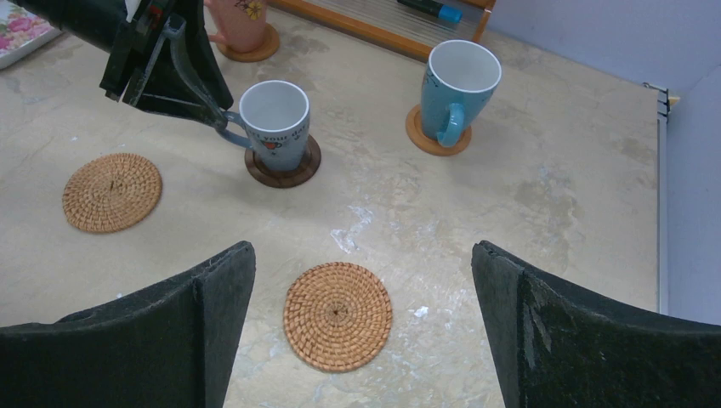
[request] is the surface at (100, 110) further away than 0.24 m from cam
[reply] Yes
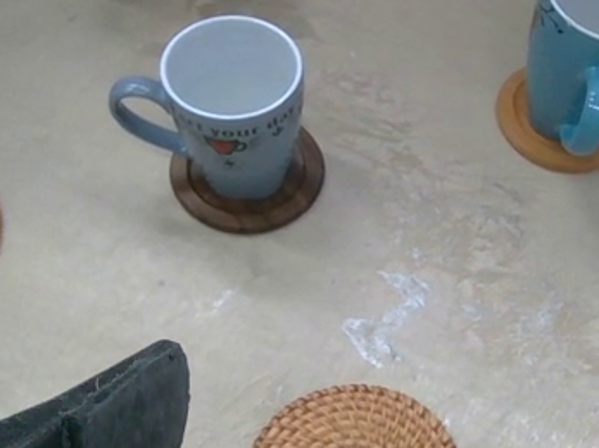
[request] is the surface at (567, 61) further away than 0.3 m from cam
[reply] Yes
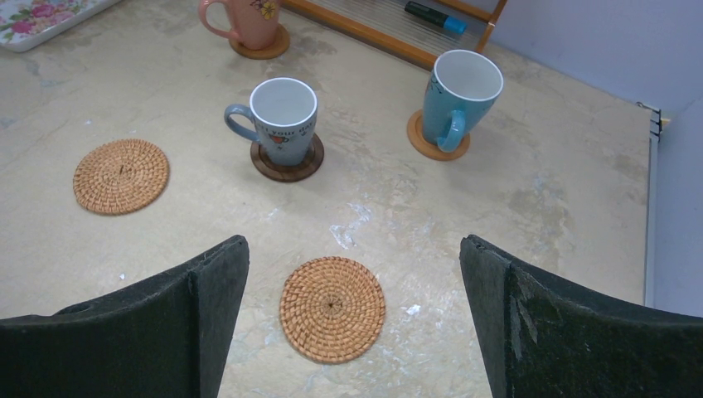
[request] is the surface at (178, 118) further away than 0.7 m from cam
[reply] No
